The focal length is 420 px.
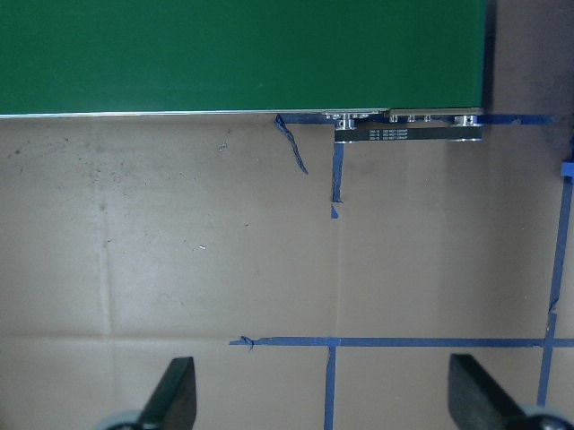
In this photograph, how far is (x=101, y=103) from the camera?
352 mm

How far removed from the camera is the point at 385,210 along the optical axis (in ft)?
1.43

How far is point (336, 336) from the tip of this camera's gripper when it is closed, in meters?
0.31

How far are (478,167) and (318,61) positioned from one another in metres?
0.20

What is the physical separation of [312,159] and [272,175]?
0.146ft

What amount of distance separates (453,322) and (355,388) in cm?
13.2

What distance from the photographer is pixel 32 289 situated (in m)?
0.45

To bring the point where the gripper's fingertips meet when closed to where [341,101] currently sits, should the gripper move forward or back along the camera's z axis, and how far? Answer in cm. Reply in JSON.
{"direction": "forward", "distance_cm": 19.0}

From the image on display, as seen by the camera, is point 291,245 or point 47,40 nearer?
point 47,40

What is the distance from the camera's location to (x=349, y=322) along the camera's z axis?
458 mm

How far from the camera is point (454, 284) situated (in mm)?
450

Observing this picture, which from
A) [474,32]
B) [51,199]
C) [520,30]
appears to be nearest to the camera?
[474,32]

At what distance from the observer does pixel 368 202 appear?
17.14 inches

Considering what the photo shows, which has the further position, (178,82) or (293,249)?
(293,249)

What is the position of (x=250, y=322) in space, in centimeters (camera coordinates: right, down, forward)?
(-4.2, 11.8, 45.9)

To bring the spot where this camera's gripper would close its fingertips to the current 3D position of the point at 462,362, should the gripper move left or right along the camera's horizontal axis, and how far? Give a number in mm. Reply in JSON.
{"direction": "right", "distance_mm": 45}

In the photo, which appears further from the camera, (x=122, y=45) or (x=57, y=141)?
(x=57, y=141)

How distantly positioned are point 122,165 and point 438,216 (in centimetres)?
33.2

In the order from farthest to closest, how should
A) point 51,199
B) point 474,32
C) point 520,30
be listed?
point 51,199
point 520,30
point 474,32

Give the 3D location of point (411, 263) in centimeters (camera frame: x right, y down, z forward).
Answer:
(13.1, 5.2, 44.7)

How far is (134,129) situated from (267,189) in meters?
0.15

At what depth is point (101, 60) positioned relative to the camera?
34.7 cm

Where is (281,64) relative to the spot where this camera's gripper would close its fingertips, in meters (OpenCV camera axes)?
(-0.018, -0.183, 0.186)

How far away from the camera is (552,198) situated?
1.421ft

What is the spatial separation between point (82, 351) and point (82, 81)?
0.969 ft

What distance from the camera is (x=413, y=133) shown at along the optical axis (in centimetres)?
36.1

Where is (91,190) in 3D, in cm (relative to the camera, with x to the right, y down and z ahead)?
(-20.6, -2.6, 43.5)
